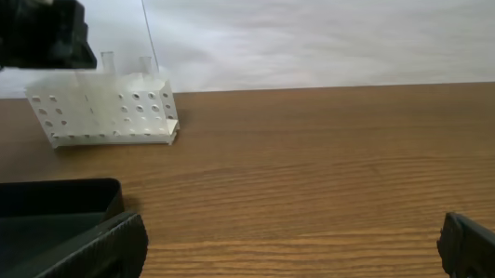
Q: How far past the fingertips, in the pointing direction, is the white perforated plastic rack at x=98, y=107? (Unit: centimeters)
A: approx. 28.8 cm
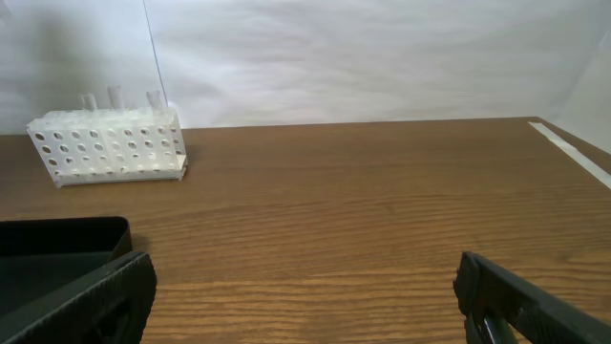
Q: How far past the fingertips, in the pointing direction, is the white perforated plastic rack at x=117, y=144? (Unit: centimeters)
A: approx. 28.9 cm
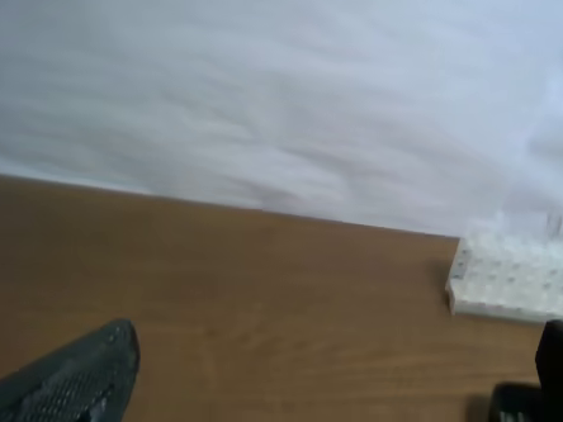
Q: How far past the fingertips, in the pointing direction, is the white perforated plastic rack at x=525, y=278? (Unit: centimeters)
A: approx. 31.5 cm
